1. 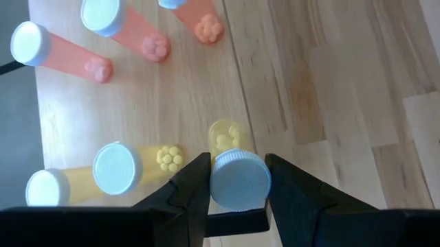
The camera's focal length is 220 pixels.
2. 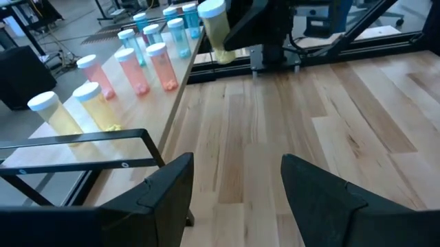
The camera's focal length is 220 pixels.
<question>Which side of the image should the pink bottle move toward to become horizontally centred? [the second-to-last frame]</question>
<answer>Right.</answer>
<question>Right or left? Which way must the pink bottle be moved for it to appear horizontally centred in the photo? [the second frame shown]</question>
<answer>Right.</answer>
